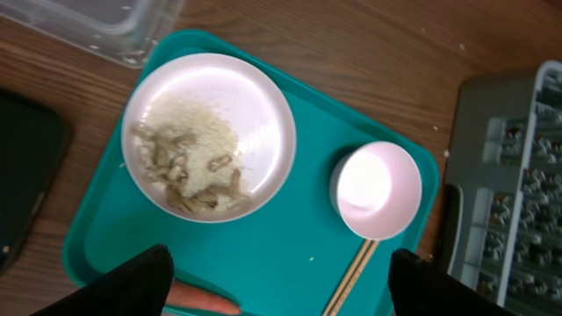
Camera distance of the spot at (161, 147)? A rough figure will do.
about 12 inches
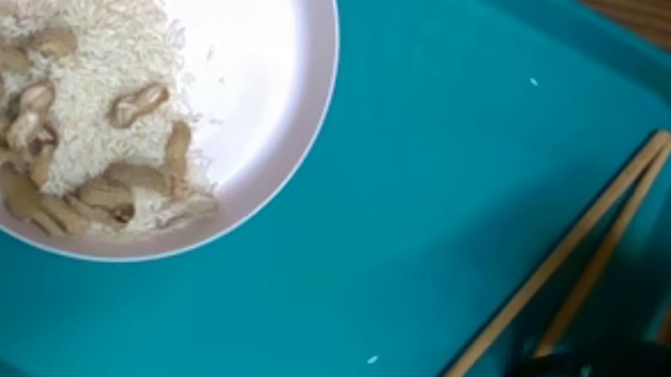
Camera distance of the spot at (14, 1)? A rough figure will do.
about 11 inches
